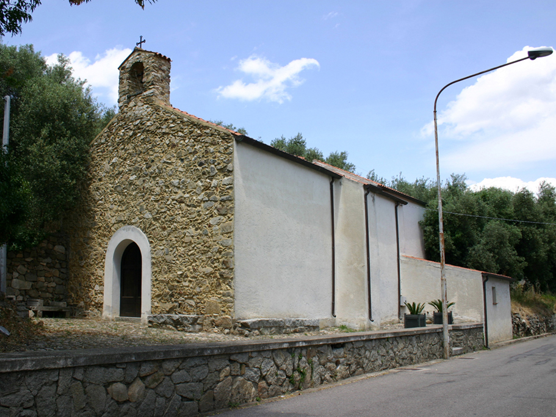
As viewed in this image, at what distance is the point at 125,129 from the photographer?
12.7 meters

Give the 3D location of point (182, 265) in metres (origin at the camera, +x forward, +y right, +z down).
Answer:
(10.67, -2.28, 1.35)

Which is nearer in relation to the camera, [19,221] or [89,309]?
[19,221]

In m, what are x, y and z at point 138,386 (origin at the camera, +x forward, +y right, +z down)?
(5.33, -1.66, 2.11)

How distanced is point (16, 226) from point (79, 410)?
4.76m

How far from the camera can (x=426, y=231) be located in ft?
68.5

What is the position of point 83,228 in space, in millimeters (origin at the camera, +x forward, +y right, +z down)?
(13311, -5804, 599)

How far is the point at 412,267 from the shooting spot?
1603cm

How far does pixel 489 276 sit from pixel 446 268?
5.83 ft

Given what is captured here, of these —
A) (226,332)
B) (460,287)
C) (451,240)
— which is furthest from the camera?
(451,240)

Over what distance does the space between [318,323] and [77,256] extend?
736 centimetres

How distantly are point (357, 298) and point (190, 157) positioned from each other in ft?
20.5

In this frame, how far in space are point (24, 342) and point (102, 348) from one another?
138cm

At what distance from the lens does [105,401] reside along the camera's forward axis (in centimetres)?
500

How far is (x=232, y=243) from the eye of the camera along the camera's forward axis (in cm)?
996

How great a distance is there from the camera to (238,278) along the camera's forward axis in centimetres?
1000

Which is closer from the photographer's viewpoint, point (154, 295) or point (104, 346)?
point (104, 346)

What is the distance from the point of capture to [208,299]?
398 inches

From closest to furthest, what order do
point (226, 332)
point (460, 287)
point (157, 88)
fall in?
point (226, 332) → point (157, 88) → point (460, 287)

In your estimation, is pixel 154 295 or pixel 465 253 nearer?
pixel 154 295

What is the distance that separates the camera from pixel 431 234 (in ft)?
67.7

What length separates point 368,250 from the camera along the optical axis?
13.4 meters

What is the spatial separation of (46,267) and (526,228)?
22.6 metres
